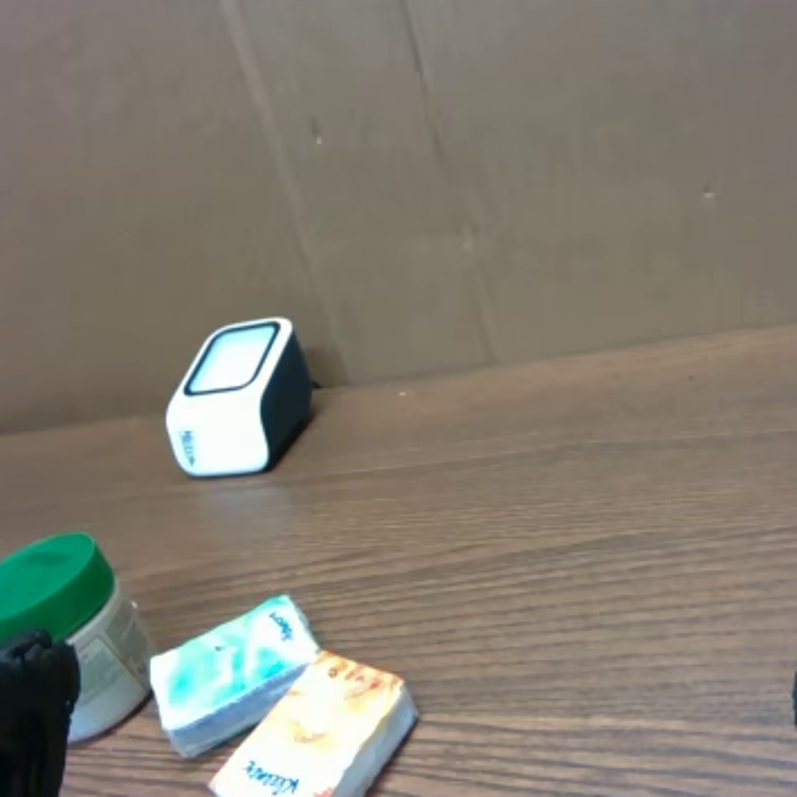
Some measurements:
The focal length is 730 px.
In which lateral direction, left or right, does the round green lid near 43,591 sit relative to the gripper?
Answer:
The answer is left.
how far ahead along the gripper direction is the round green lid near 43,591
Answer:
19.8 cm from the fingertips.
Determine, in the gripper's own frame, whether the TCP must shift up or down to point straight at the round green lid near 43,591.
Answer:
Go down.
